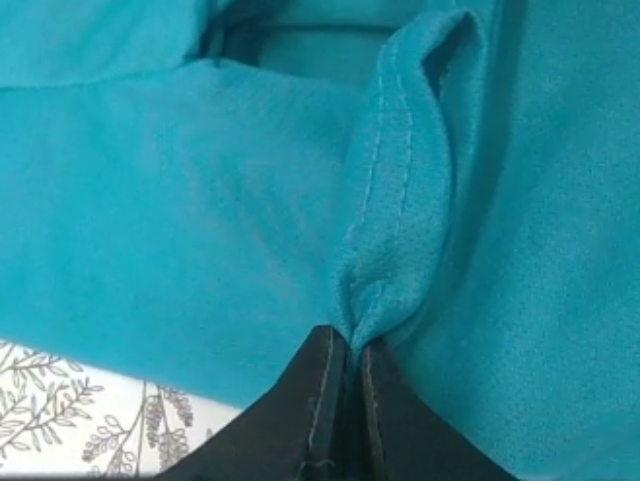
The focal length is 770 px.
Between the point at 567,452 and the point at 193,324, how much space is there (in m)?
0.101

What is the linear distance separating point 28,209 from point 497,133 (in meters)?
0.135

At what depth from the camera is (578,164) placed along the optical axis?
0.164 metres

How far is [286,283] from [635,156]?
0.087 metres

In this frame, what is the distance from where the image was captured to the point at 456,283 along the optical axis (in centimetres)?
15.7

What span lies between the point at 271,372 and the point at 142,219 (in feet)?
0.177

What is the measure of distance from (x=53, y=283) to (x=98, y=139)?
43mm

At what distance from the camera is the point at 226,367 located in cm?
20.3

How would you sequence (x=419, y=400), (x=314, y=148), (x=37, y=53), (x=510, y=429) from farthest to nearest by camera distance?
(x=37, y=53) > (x=314, y=148) > (x=510, y=429) > (x=419, y=400)

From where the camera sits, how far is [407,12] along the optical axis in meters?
0.194

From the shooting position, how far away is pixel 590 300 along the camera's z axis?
160mm

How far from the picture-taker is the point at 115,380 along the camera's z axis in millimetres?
226

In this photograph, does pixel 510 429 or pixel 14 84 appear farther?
pixel 14 84

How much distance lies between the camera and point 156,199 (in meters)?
0.205

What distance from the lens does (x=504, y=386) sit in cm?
15.7

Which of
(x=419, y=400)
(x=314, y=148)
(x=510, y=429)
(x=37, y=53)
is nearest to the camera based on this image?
(x=419, y=400)

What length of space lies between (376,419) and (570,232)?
84 mm

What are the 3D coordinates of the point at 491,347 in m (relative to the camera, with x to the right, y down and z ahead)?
(0.036, 0.022, 0.158)

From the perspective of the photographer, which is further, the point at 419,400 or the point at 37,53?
the point at 37,53

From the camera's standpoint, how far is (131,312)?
0.695 ft

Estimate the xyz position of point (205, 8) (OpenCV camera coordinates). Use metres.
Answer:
(-0.029, -0.058, 0.195)

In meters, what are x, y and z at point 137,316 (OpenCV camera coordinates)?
(-0.050, 0.021, 0.211)

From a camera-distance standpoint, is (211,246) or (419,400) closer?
(419,400)
